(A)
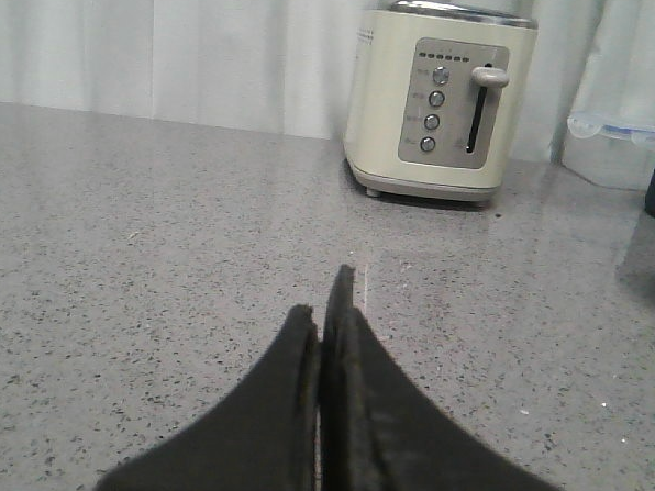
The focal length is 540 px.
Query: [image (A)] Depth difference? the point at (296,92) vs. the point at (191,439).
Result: 0.663 meters
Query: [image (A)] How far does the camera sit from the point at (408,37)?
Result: 0.454 meters
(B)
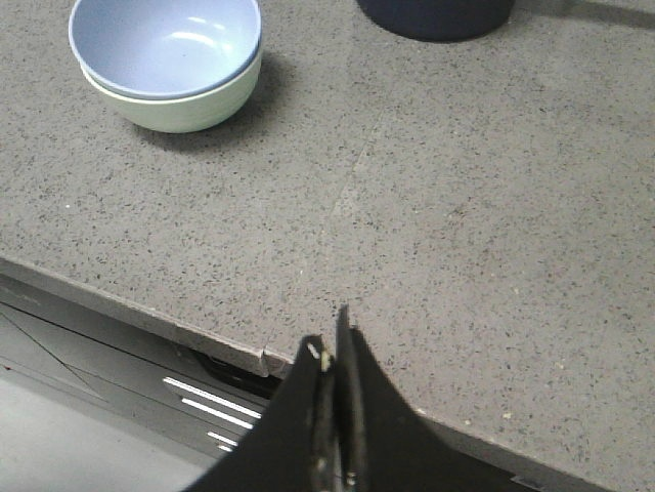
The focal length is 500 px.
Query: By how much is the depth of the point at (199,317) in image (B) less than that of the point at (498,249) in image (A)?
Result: 0.131 meters
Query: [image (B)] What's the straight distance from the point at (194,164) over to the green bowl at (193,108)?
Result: 0.047 meters
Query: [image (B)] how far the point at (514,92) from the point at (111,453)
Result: 1.022 meters
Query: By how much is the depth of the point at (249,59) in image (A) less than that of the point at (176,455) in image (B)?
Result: 0.315 meters
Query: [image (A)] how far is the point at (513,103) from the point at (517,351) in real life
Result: 0.263 meters
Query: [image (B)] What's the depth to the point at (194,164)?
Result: 0.374 meters
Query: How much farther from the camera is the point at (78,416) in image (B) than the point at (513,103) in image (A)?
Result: 0.590 meters
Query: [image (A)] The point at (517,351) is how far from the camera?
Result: 0.305 meters
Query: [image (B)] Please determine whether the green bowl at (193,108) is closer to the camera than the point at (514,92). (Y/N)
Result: Y
